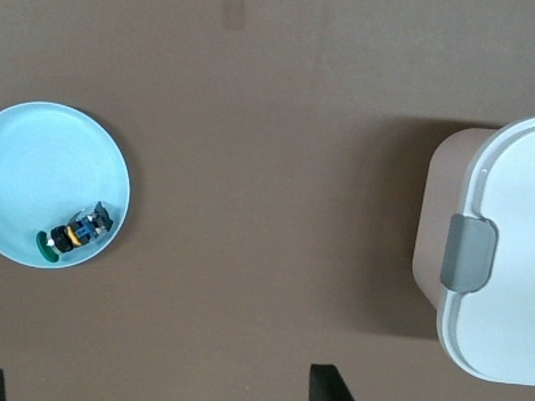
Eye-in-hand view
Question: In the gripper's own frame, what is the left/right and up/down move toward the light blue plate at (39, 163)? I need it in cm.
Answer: left: 16.0 cm / up: 4.7 cm

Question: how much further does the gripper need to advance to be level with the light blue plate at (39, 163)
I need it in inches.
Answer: 16.1 in

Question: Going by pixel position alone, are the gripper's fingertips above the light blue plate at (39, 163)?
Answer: no

